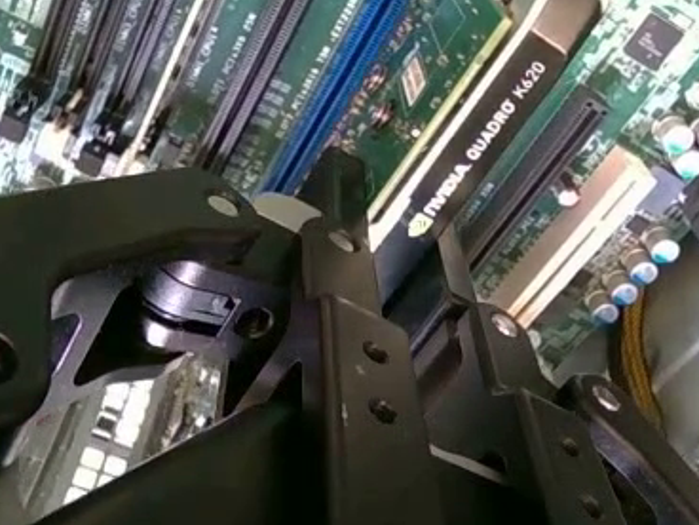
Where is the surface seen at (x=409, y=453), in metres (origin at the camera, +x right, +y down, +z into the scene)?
(0.006, 0.020, 0.079)

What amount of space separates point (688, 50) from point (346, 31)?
3.48 inches

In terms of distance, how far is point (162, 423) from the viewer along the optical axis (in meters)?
0.216

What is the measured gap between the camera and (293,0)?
0.597ft

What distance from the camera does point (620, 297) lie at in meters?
0.227

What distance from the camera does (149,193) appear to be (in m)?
0.104

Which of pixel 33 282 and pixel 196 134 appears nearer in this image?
pixel 33 282

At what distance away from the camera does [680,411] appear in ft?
0.688

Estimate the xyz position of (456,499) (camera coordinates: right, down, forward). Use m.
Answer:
(0.012, 0.027, 0.086)

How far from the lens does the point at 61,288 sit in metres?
0.083

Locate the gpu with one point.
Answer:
(472, 101)

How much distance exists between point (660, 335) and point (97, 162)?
0.169 m

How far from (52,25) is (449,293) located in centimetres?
12.2

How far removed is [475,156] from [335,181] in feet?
0.083

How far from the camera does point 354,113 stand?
191 millimetres

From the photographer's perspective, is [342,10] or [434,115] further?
[342,10]

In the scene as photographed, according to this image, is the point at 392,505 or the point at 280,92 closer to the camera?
the point at 392,505

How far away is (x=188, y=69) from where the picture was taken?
0.638 feet
